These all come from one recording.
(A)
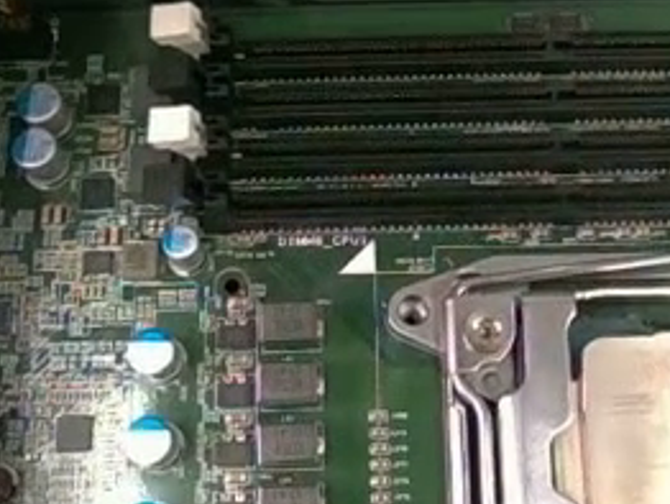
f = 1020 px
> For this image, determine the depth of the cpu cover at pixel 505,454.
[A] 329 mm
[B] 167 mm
[B]
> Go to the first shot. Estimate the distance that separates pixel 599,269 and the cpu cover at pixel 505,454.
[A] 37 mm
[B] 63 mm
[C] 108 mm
[A]
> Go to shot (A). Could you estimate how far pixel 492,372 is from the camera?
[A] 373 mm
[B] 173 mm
[B]
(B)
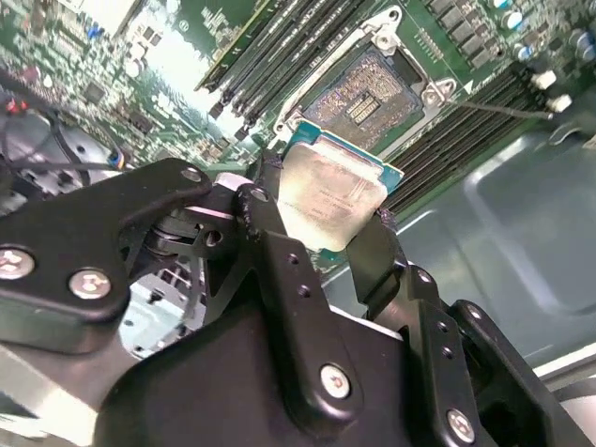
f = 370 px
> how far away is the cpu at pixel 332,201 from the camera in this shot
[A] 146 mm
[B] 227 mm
[A]
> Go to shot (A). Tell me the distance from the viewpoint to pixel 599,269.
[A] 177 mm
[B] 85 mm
[A]
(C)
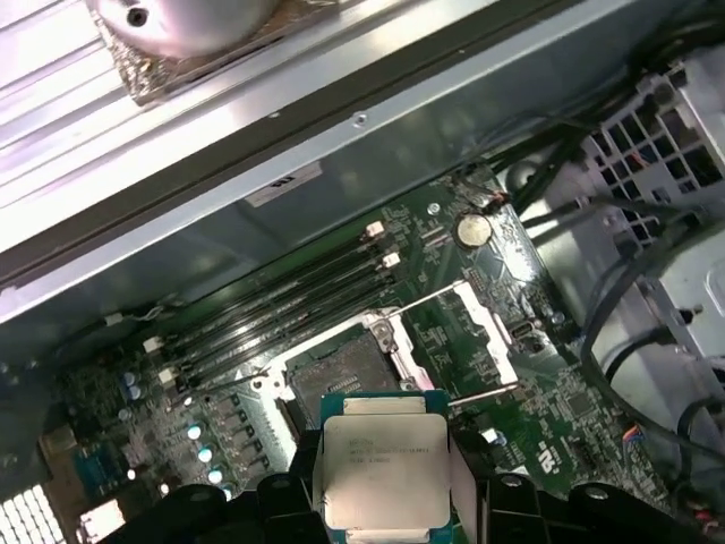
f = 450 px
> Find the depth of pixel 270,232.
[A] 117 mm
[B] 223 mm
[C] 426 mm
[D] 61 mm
[B]
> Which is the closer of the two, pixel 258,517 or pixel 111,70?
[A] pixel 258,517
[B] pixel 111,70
[A]
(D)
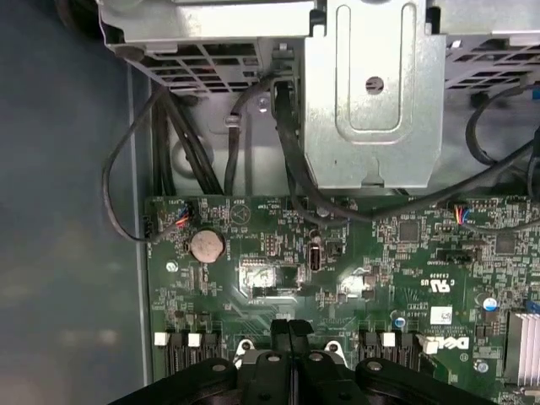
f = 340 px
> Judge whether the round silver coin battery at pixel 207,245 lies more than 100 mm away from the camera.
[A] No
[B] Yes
[B]
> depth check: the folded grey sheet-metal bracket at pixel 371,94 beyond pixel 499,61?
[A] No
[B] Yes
[A]
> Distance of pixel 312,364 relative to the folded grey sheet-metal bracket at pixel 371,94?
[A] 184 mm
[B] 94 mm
[B]
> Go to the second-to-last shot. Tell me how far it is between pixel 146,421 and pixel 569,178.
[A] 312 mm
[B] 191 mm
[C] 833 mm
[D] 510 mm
[A]
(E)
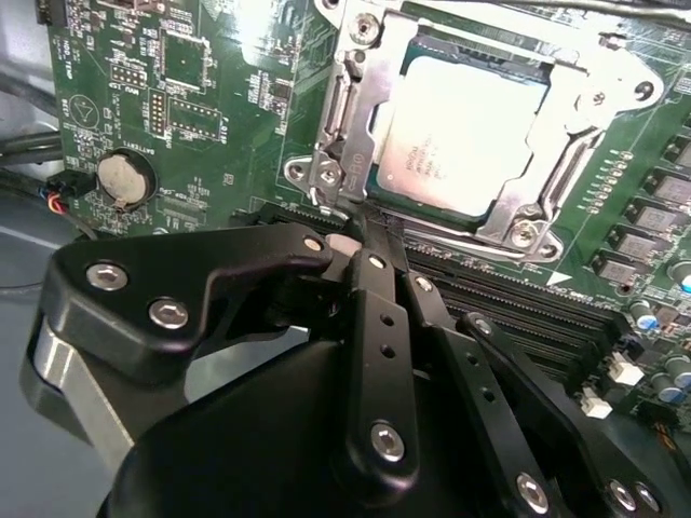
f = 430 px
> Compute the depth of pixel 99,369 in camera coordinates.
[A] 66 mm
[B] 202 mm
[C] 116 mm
[A]
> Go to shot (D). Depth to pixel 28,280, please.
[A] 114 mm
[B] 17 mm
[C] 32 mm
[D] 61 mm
[A]
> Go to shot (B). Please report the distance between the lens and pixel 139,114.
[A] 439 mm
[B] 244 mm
[B]
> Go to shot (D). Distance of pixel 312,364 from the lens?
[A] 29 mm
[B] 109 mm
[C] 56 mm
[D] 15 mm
[B]
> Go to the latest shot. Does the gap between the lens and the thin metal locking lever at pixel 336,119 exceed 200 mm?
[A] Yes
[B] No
[B]
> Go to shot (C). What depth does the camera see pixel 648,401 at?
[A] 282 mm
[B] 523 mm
[A]
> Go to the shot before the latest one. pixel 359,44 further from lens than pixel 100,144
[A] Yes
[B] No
[B]
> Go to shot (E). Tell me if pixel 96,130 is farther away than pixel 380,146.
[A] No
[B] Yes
[B]
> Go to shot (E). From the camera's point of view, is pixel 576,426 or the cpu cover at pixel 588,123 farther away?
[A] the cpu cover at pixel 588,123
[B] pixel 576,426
[A]
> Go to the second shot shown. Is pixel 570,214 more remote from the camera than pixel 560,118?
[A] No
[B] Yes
[A]
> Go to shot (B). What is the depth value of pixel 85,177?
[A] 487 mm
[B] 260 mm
[B]
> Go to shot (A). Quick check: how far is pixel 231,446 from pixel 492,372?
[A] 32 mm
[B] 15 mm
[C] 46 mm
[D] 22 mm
[C]
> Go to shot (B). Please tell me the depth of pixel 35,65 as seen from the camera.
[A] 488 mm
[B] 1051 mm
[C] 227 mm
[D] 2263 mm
[C]
